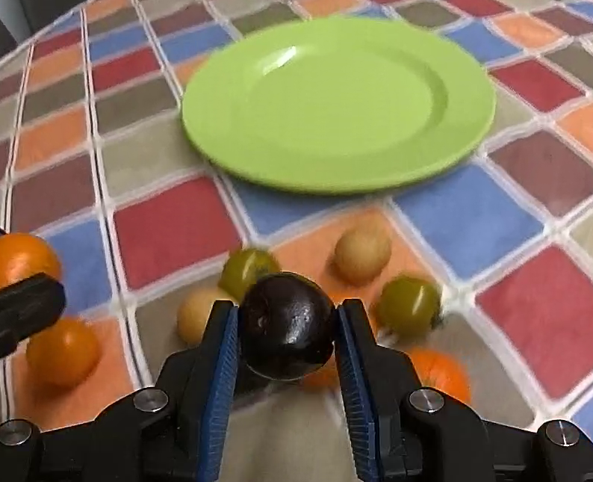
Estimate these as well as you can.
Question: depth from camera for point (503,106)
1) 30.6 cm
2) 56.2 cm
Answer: 1) 30.6 cm

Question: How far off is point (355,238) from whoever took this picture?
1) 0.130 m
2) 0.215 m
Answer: 2) 0.215 m

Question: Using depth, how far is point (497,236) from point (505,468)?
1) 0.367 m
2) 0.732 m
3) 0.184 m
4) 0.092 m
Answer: 3) 0.184 m

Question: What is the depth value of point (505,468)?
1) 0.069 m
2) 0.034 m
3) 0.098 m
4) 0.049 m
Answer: 1) 0.069 m

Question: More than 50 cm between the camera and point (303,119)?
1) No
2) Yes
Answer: 1) No

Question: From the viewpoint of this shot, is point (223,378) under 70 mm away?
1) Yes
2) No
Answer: 2) No

